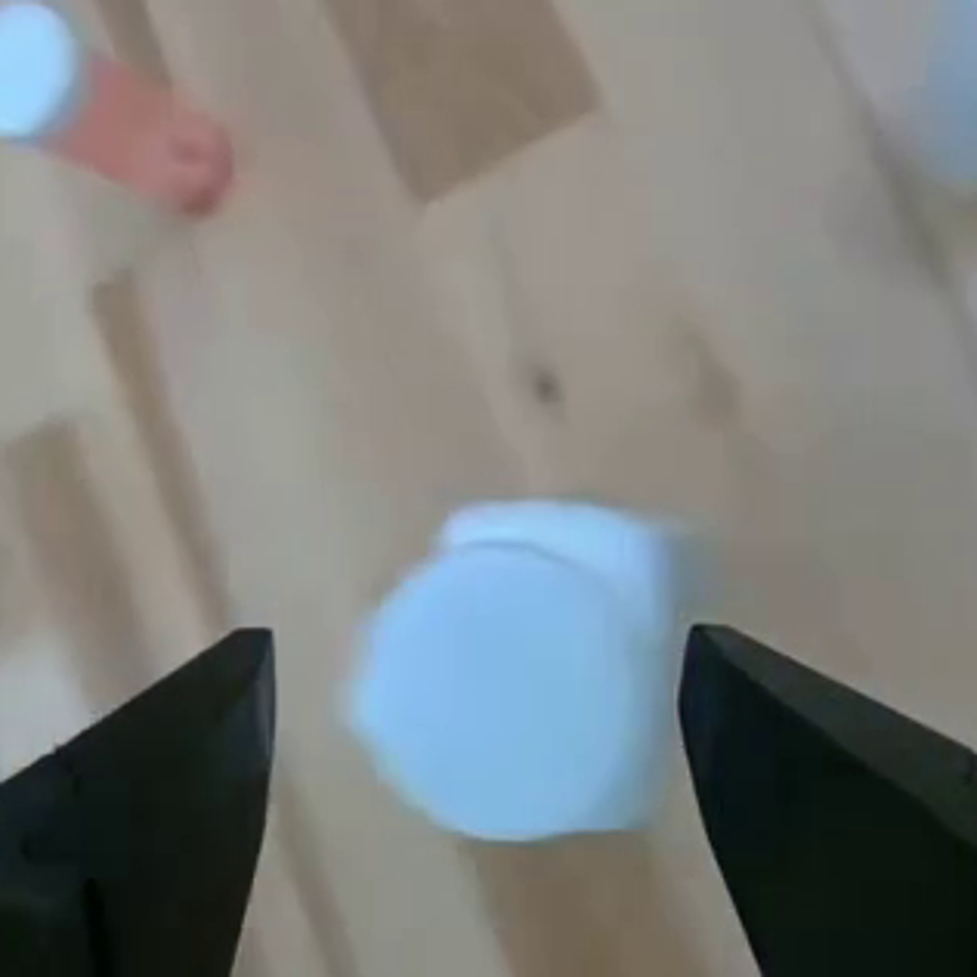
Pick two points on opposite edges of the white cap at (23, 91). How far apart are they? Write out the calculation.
Physical size: about 2.7 cm
Edges: (23, 1), (23, 140)
Size in the image = 140 - 1 = 139 px
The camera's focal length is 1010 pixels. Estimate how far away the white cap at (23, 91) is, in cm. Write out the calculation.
Depth = focal length * physical size / size in the image = 1010 * 2.7 / 139 = 19.6 cm
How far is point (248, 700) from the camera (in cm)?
8.9
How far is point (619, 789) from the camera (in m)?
0.126
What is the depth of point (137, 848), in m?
0.064
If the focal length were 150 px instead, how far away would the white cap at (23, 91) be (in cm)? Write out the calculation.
Depth = focal length * physical size / size in the image = 150 * 2.7 / 139 = 2.9 cm
